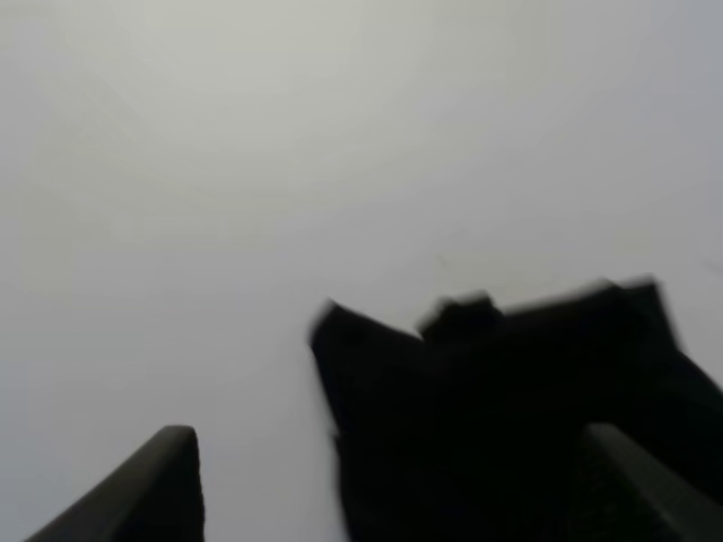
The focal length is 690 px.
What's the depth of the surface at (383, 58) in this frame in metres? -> 0.327
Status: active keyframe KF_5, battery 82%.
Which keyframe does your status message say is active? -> The active keyframe is KF_5.
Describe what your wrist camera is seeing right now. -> A black, soft-looking item with an uneven top edge lies on a plain, pale grey surface. Dark gripper fingers show at the lower left and lower right, and the whole view is blurry. The right finger overlaps the black item, so the two are hard to tell apart there.
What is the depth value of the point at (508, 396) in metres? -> 0.295
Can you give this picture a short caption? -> Blurry black item on a pale surface
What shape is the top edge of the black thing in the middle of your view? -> Its top edge is jagged, with a raised corner on each side and a small bump in between.
